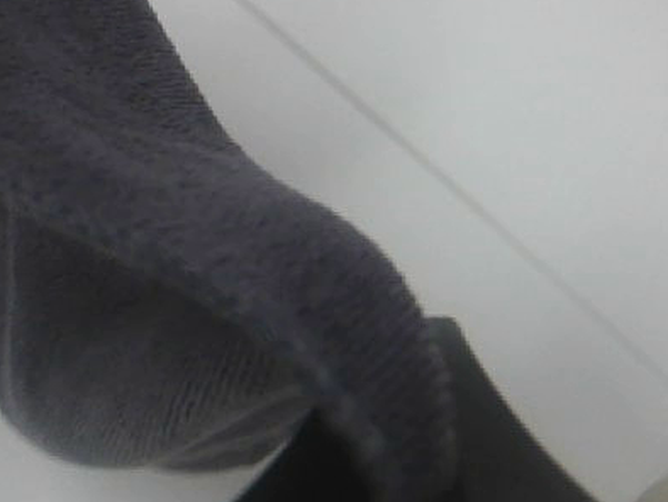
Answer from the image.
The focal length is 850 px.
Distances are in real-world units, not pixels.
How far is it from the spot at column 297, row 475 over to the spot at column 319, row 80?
40.9 cm
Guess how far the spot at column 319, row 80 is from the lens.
47.3 cm
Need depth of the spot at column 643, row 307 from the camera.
45.7 cm
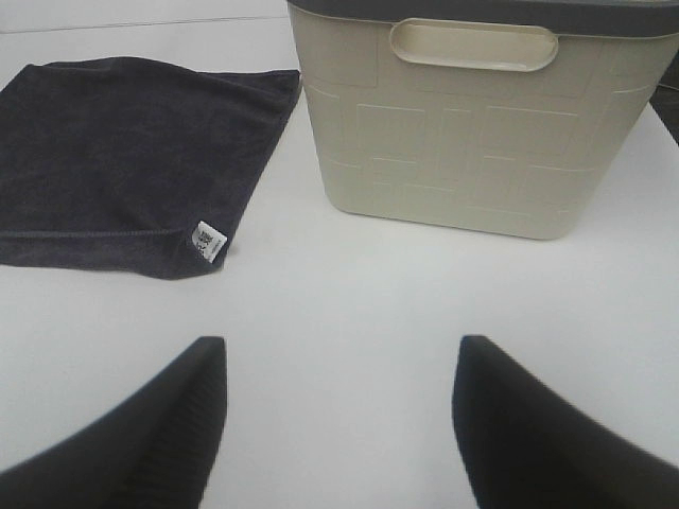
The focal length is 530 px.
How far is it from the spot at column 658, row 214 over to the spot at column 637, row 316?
11.3 cm
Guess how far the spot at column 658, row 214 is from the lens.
45.9 cm
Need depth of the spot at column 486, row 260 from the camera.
43.4 cm
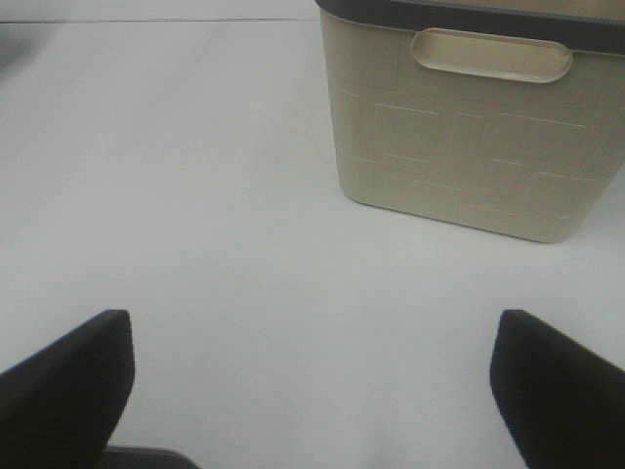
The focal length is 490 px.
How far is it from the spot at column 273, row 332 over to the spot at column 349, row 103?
18.8 cm
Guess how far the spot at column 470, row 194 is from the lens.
40.5 cm
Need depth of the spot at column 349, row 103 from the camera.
36.4 cm
